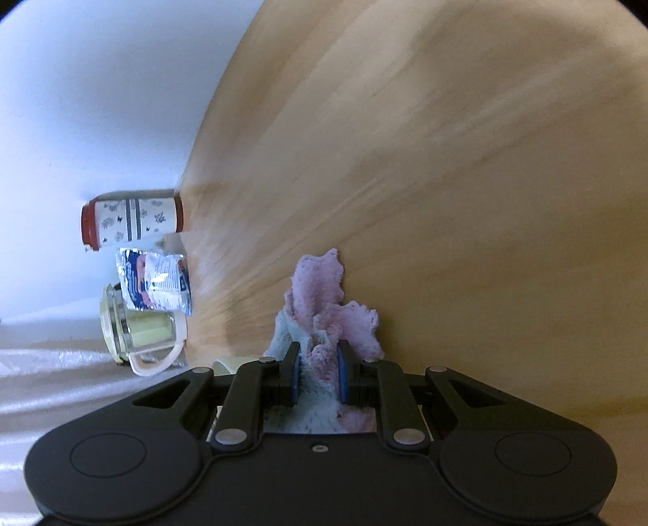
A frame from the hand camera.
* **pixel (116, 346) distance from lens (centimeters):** 54.6
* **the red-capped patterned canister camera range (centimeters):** 43.4
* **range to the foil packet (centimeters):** 50.0
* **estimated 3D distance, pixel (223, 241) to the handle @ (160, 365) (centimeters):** 46.8
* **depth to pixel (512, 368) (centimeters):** 10.4
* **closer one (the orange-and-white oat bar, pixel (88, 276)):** Can't see any orange-and-white oat bar.
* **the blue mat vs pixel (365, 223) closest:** Not in view.
